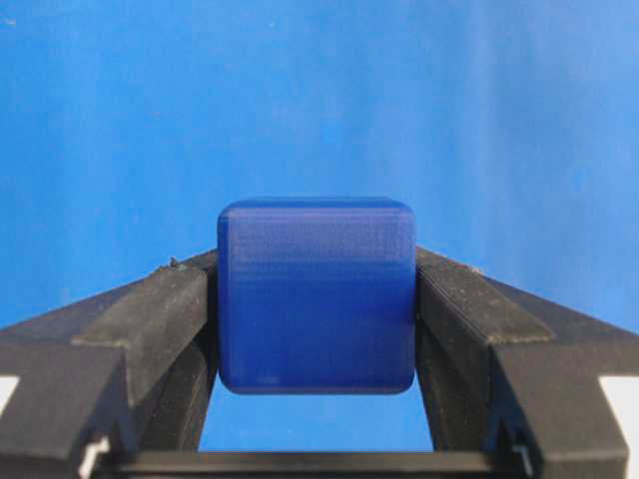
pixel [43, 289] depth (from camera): 0.35 m
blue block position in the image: [315, 293]
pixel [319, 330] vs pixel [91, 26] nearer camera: pixel [319, 330]
